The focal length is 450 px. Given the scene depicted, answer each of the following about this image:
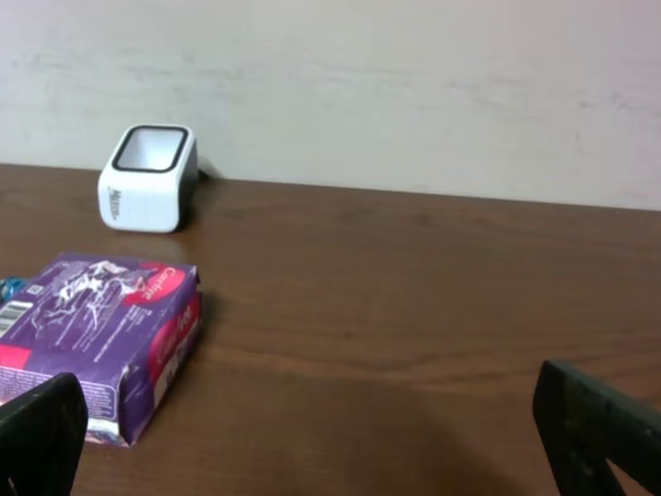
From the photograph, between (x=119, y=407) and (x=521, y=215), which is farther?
(x=521, y=215)

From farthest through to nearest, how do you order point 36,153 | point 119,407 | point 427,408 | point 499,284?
point 36,153
point 499,284
point 427,408
point 119,407

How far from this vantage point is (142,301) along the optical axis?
0.287 metres

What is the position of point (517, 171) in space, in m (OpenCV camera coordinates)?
(0.238, -0.098, 0.588)

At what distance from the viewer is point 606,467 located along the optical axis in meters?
0.085

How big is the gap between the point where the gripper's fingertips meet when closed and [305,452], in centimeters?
19.2

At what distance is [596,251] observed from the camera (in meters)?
0.500

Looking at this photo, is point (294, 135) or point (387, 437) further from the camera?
point (294, 135)

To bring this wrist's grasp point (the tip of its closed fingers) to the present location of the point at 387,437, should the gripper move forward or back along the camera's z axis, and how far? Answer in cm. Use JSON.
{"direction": "forward", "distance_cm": 18.4}

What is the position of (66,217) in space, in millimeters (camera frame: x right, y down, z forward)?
(-304, -36, 493)

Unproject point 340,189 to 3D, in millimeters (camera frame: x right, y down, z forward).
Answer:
(13, -79, 604)

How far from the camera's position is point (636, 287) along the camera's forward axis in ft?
1.463

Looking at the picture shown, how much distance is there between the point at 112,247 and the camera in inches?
17.53

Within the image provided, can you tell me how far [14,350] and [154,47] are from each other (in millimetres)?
421

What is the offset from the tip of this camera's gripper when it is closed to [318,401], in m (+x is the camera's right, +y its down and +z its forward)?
(-0.002, 0.068, 0.204)

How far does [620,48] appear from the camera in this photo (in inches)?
20.07

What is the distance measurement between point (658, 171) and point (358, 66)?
0.395 m

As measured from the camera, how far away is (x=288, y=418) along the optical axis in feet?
0.938

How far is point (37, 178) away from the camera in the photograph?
0.578 metres

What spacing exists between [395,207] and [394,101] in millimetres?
129

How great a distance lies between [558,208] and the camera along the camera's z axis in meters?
0.591

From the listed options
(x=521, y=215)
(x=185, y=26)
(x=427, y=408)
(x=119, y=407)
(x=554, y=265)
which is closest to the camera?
(x=119, y=407)

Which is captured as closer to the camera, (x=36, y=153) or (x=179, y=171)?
(x=179, y=171)

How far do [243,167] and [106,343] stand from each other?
38.8 cm

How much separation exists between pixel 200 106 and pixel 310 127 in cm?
14.5

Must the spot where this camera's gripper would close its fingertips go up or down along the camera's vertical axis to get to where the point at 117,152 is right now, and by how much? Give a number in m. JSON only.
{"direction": "up", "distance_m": 0.139}

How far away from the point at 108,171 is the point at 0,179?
9.42 inches
